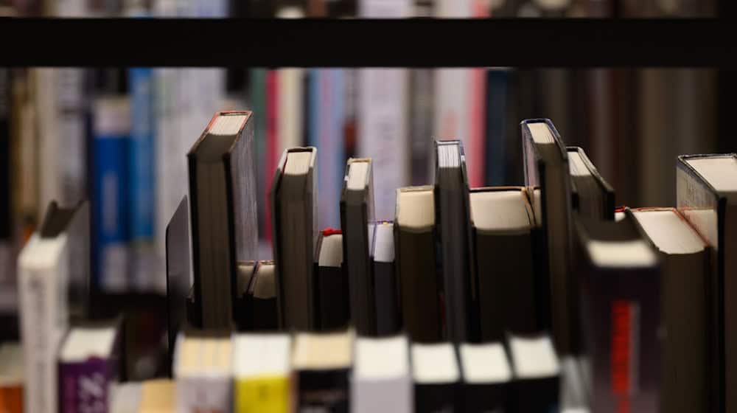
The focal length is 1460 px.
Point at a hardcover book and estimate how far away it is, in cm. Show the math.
Position in the image: (222, 213)
Edges: (215, 327), (230, 111)
Size in pixels = √((230 - 215)² + (327 - 111)²) = 217 px
Physical size ≈ 17.7 cm
Distance = focal length × physical size / size in pixels = 1460 × 17.7 / 217 = 119.1 cm
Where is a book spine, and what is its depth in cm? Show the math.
Position in the image: (141, 181)
Edges: (141, 68), (144, 289)
Size in pixels = √((144 - 141)² + (289 - 68)²) = 221 px
Physical size ≈ 28.4 cm
Distance = focal length × physical size / size in pixels = 1460 × 28.4 / 221 = 187.6 cm
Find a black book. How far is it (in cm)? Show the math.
Position in the image: (554, 223)
Edges: (541, 119), (570, 351)
Size in pixels = √((570 - 541)² + (351 - 119)²) = 234 px
Physical size ≈ 19.2 cm
Distance = focal length × physical size / size in pixels = 1460 × 19.2 / 234 = 119.8 cm
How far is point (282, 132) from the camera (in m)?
1.878
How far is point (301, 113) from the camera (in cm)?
186.7
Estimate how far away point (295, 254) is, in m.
1.200
